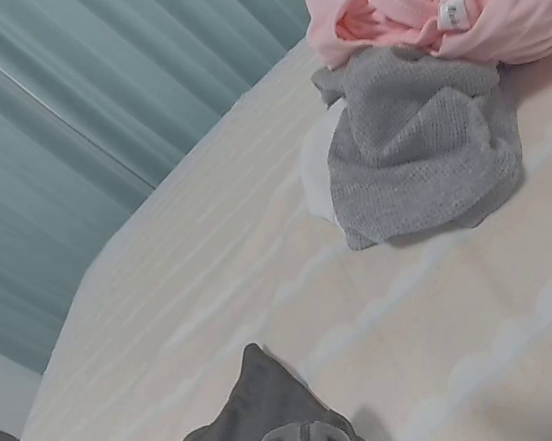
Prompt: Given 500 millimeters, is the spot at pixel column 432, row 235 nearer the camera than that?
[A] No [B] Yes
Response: B

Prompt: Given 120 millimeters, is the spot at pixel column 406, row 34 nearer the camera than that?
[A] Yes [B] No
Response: B

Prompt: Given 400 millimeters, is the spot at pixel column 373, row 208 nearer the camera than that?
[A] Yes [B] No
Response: A

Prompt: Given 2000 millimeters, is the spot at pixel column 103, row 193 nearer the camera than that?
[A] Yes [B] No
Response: A

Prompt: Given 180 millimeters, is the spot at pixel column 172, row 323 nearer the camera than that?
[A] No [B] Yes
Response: A

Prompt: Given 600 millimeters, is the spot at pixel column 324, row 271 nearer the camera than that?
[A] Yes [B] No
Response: A

